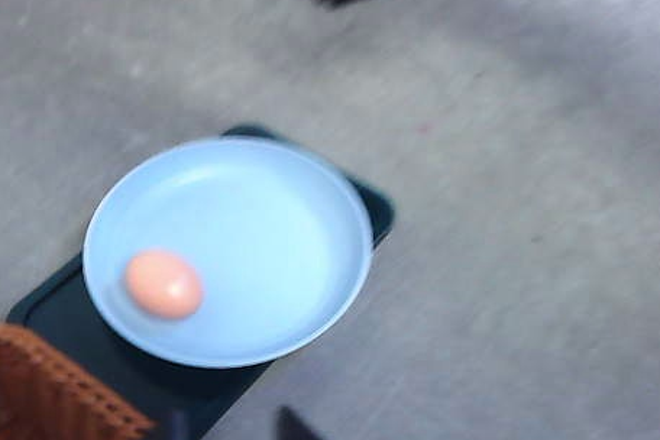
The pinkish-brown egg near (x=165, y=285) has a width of 56 mm.
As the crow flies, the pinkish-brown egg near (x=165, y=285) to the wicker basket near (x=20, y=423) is 124 mm.
